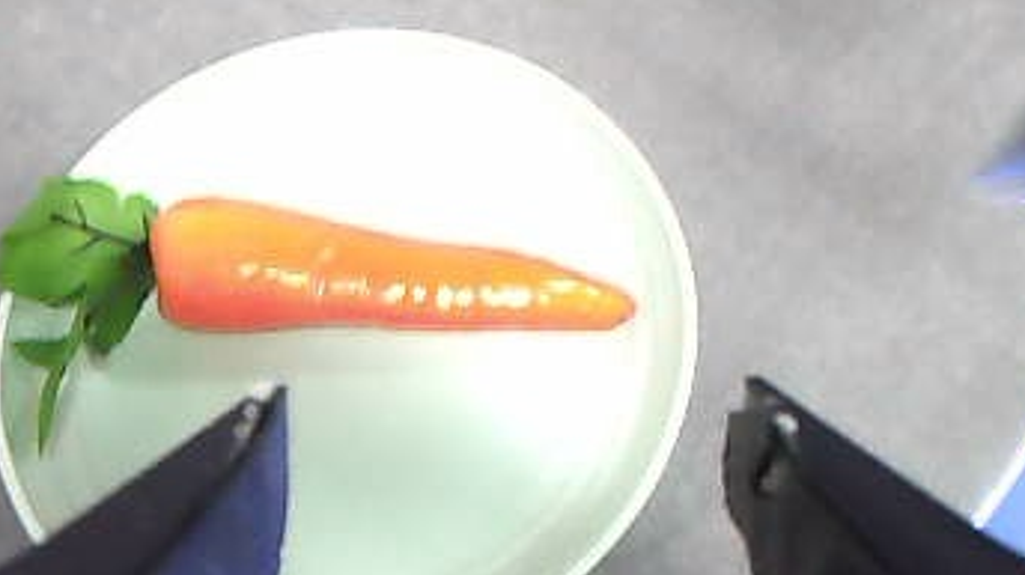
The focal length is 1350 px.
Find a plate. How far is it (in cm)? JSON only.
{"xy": [475, 466], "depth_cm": 38.6}
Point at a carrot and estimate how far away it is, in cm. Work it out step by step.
Location: (236, 263)
Edges: (153, 263), (555, 263)
Size in pixels = 555 - 153 = 402 px
Actual size ~ 11.8 cm
Distance = focal length * actual size / size in pixels = 1350 * 11.8 / 402 = 39.6 cm
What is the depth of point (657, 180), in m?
0.437
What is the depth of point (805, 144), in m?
0.439
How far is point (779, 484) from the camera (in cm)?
11.3
